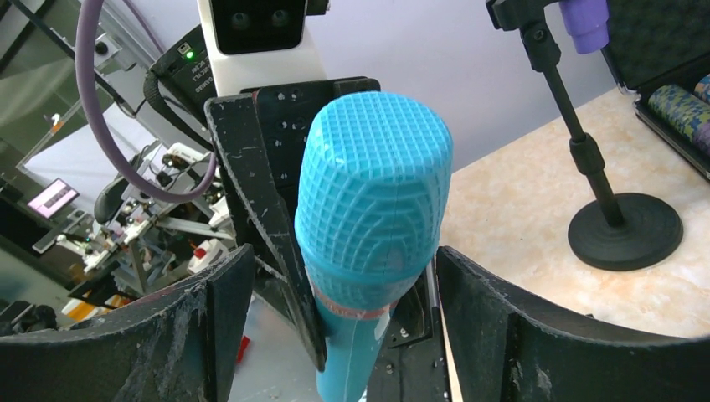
Straight-line distance, the spot at x=517, y=83 to the spot at x=372, y=324 in inches?
about 26.5 inches
Which is nearest the camera out of the spot at x=2, y=232 and the spot at x=571, y=217?
the spot at x=571, y=217
the depth at the spot at x=517, y=83 in inches?
about 26.4 inches
Is the camera more than 80 inches away from the spot at x=76, y=223?
yes
In three-dimensional space, how far apart are the spot at x=127, y=29 and the spot at x=571, y=217 in inches?
about 31.9 inches
What's the range from the camera to the spot at x=87, y=279 in inches?
about 103.1 inches
I'm wondering how far the spot at x=2, y=232 is from the spot at x=87, y=279. Report lengths in inches.
about 62.4 inches
